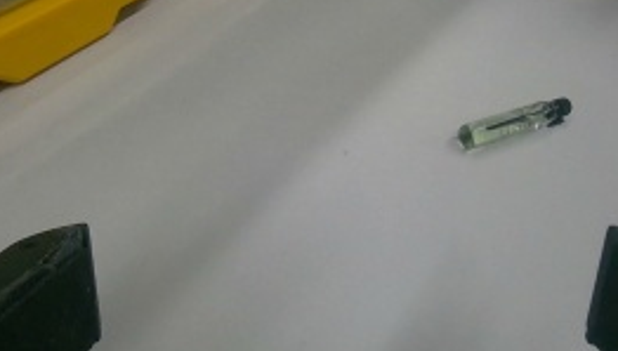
Input: How far does the vial at (513, 123) lie from the point of view of this shot?
Output: 21.0 cm
Input: The surface at (156, 269) is less than 20 cm from camera, true? Return a boolean.
Output: true
Input: Depth reading at the surface at (1, 147)?
Output: 19.3 cm
